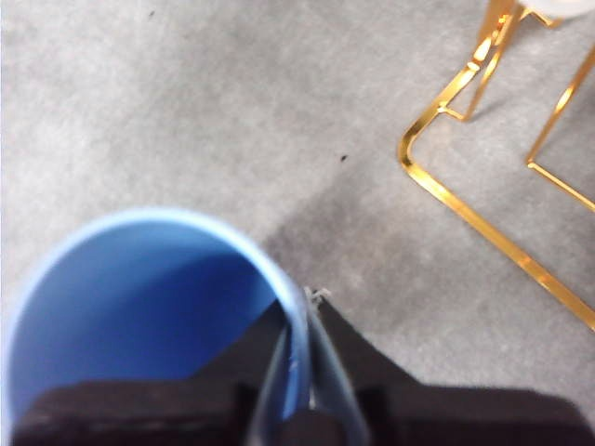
1. How far off is point (403, 274) from whoever took this picture?
approx. 20.1cm
2. the depth at point (129, 154)?
approx. 23.8cm
3. Quick one: depth of point (305, 70)?
approx. 22.3cm
4. Who's farther from the camera here, point (231, 103) or point (192, 230)?
point (231, 103)
5. In the actual world, point (551, 251) is how far from point (231, 103)?
approx. 17.5cm
